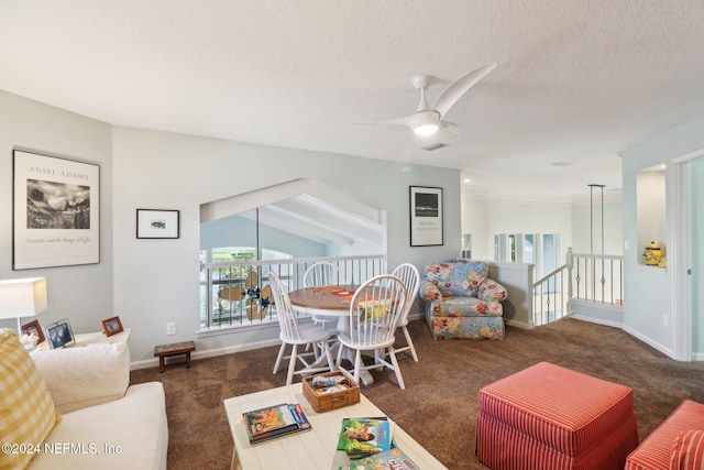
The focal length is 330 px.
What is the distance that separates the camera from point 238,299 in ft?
12.8

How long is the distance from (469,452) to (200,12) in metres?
2.73

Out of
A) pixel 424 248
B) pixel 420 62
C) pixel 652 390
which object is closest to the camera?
pixel 420 62

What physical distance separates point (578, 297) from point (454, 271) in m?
2.16

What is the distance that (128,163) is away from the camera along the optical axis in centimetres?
313

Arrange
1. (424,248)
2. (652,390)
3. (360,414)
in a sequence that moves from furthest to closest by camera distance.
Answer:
(424,248) → (652,390) → (360,414)

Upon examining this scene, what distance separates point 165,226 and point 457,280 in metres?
3.61

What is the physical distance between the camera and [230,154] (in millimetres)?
3576

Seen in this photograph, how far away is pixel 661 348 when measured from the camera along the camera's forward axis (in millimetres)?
3479

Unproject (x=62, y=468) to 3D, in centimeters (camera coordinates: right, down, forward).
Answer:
(-106, 85, 121)

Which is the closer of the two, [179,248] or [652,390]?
[652,390]

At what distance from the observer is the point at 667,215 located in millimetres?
3385

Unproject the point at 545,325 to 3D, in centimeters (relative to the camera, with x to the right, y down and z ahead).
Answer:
(265, 124, 455)

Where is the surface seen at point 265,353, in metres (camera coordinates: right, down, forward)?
(-0.93, 1.28, 3.57)

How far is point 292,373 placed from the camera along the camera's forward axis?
270 centimetres

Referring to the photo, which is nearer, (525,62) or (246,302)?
(525,62)

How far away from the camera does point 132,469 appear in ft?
4.04

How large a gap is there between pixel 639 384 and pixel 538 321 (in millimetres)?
5106

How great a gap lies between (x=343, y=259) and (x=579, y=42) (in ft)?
10.5

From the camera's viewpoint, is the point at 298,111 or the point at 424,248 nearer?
the point at 298,111

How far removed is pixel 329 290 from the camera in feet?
11.0

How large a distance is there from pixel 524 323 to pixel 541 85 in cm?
320

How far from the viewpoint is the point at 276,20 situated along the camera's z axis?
164 centimetres
